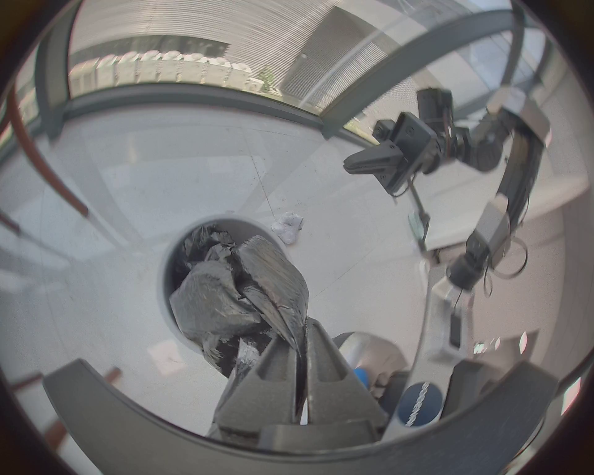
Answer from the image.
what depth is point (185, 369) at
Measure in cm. 29 cm.
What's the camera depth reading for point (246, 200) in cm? Looks like 55 cm.
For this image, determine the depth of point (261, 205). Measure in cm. Around 59 cm.
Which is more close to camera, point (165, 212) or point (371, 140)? Looks like point (165, 212).
